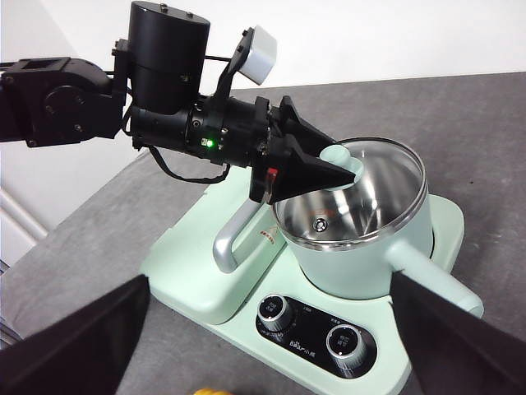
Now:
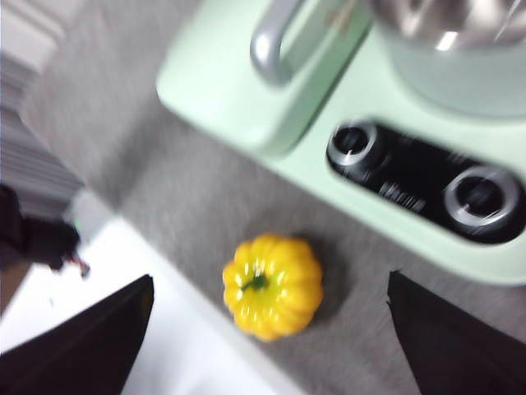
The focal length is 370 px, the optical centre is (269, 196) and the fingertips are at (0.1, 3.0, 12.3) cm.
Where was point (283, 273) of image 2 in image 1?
out of view
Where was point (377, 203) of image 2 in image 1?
[286, 354]
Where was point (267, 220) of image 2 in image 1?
[207, 383]
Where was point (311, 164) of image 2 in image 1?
[244, 327]
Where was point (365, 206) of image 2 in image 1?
[278, 357]
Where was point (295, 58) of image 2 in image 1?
[240, 255]
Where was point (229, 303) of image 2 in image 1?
out of view
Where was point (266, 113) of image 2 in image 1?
[218, 288]
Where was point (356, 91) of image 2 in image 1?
[277, 279]
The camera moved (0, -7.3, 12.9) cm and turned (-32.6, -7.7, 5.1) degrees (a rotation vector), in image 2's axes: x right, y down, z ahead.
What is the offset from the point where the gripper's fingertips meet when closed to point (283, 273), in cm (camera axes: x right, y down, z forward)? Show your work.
Same point in image 1: out of view, so can't triangulate
Estimated depth ≈ 27.7 cm
Right of the camera = (x - centre x) × depth / focal length = (283 - 269) × 27.7 / 370 = 1.0 cm
Down from the camera = (y - centre y) × depth / focal length = (273 - 196) × 27.7 / 370 = 5.8 cm
From the fingertips = (right, down, depth) - fingertips = (1.0, 5.8, 27.7) - (0.1, 3.0, 12.3) = (0.9, 2.8, 15.4) cm
Would closing now pinch that exact spot? no
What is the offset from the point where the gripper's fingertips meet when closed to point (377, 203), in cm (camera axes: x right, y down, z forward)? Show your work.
Same point in image 1: (286, 354)
Lens distortion: small
With the camera's turn undone = (286, 354) rotated by (32.6, 7.7, -5.1) degrees = (339, 131)
Shift in y = 131 - 203 = -72 px
Pixels from centre = 131 - 196 = -65 px
Depth = (focal length × move down - pixels from centre × move ahead) / shift = (370 × (-7.3) - (-65) × 12.9) / (-72) = (-2701 - (-838.5)) / (-72) = -1862.5 / (-72) = 25.9 cm
Right of the camera = (x - centre x) × depth / focal length = (377 - 269) × 25.9 / 370 = 7.6 cm
Down from the camera = (y - centre y) × depth / focal length = (203 - 196) × 25.9 / 370 = 0.5 cm
From the fingertips = (right, down, depth) - fingertips = (7.6, 0.5, 25.9) - (0.1, 3.0, 12.3) = (7.5, -2.5, 13.6) cm
Would closing now pinch that exact spot? no
